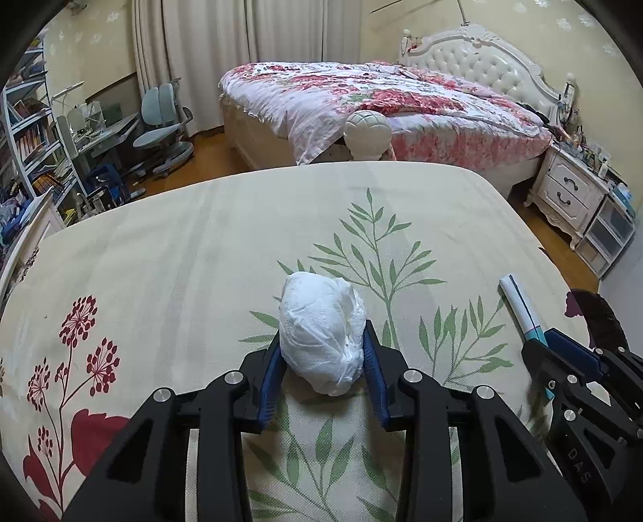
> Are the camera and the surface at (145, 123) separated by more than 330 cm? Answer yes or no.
No
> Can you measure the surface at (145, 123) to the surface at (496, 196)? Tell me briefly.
Around 266.8 cm.
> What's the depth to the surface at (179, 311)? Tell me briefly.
That's 13.9 cm.
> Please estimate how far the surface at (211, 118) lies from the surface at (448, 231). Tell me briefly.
Looks like 278.1 cm.
